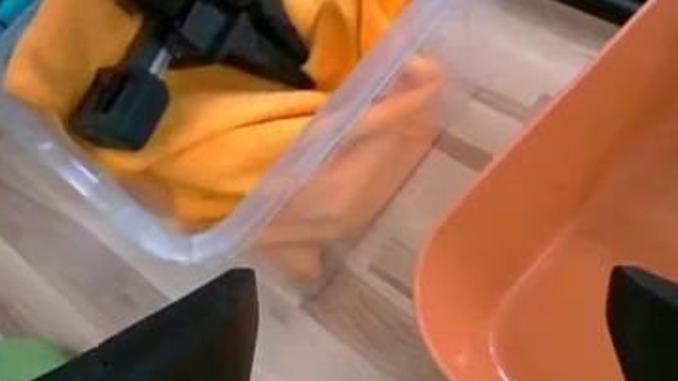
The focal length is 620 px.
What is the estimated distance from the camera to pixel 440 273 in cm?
26.5

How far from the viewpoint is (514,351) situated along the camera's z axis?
33.5 cm

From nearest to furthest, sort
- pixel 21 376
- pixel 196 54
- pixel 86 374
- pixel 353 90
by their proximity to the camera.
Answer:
1. pixel 86 374
2. pixel 353 90
3. pixel 196 54
4. pixel 21 376

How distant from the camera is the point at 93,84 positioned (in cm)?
29.3

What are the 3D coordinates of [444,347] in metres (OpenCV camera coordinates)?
(0.043, 0.064, 0.248)

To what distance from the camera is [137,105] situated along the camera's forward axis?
27.2cm

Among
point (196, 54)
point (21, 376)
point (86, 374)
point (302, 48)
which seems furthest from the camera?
point (21, 376)

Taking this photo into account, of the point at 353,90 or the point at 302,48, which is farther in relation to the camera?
the point at 302,48

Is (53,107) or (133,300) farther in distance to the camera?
(133,300)

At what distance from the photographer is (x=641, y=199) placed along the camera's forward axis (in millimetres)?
348

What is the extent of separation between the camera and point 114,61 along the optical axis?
0.304 meters

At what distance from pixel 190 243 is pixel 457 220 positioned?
0.359 feet

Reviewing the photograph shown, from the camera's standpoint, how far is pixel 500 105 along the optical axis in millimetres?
404

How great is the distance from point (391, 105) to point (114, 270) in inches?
9.01

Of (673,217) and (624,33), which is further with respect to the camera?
(673,217)

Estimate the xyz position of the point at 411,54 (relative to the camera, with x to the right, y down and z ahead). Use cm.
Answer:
(3.2, -5.9, 26.3)

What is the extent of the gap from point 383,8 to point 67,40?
15.5 cm

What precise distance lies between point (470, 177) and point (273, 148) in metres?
0.139

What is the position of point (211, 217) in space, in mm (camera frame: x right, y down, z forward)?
(-67, 14, 333)

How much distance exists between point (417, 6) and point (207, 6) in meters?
0.097

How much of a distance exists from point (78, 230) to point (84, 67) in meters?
0.190

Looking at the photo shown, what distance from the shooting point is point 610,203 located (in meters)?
0.352

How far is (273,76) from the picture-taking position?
12.91 inches
